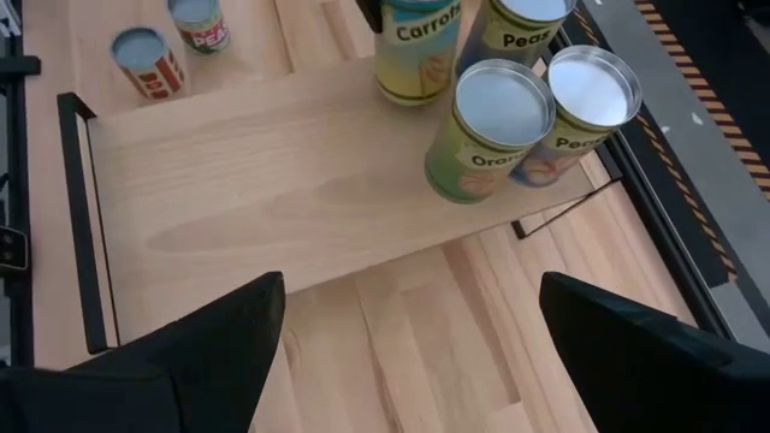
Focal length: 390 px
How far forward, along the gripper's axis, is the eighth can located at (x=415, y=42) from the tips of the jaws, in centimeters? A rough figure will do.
Counting only the direction the gripper points, the eighth can located at (x=415, y=42) is ahead of the jaw tips by 22 cm.
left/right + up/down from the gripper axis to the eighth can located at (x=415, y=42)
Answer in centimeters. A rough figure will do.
To center the eighth can located at (x=415, y=42) on the tool axis, the gripper moves 1 cm to the right and 8 cm up.
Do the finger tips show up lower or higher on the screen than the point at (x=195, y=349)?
The finger tips are higher in the image.
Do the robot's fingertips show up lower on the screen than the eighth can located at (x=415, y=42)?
Yes.
